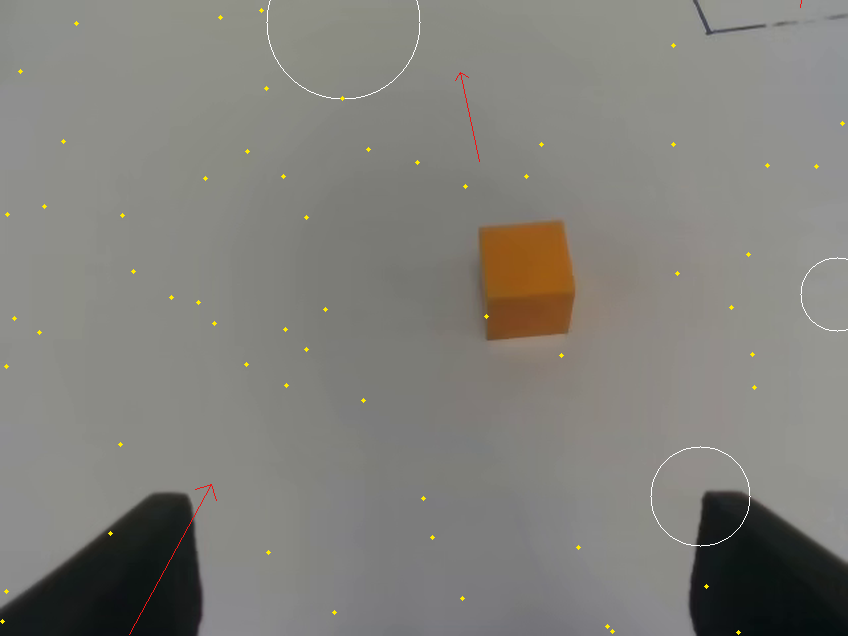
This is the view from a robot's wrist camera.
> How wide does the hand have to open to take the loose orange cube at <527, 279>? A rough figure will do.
2 in
